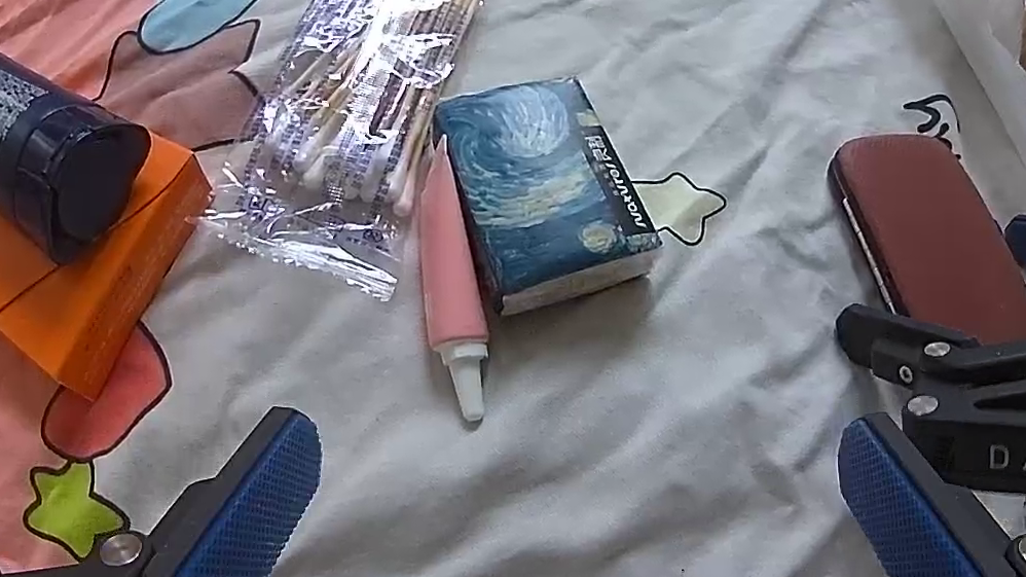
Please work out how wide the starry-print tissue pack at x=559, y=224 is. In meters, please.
0.045 m
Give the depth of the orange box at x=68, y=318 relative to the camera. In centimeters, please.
12.7 cm
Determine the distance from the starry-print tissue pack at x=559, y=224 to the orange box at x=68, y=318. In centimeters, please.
13.7 cm
